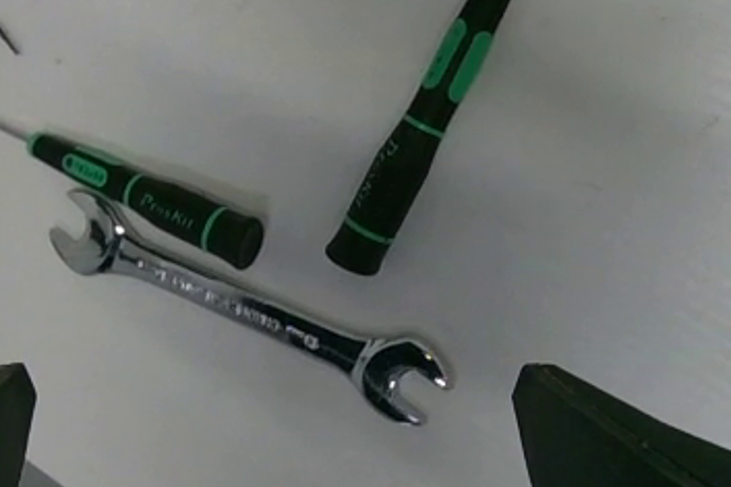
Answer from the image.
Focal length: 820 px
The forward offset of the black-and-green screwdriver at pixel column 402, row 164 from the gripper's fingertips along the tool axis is 10cm.
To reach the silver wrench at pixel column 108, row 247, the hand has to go left.
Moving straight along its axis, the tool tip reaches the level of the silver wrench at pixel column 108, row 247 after 12cm.
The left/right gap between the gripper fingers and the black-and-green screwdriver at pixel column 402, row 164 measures 4cm to the right.
